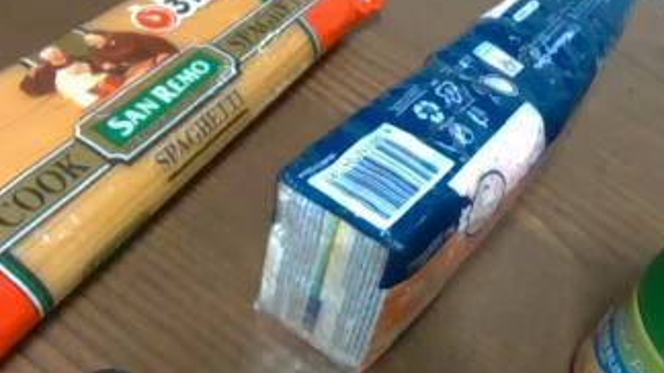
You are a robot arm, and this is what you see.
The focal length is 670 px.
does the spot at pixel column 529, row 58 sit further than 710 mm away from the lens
No.
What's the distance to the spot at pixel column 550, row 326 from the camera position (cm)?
28.4
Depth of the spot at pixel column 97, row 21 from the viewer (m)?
0.320
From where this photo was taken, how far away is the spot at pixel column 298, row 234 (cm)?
22.5
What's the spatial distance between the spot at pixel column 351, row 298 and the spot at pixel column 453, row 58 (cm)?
12.1
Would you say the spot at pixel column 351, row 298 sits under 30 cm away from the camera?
Yes.
